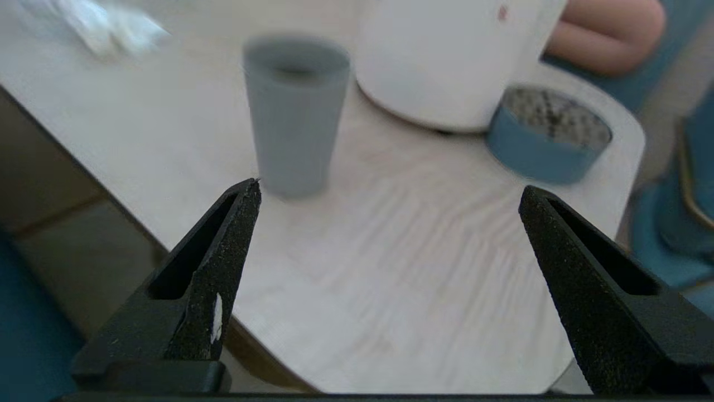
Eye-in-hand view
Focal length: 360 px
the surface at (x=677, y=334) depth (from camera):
6.9 cm
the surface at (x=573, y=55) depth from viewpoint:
111.4 cm
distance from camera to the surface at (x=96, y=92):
41.1 cm
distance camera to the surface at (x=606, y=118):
53.6 cm
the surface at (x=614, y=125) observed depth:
52.1 cm
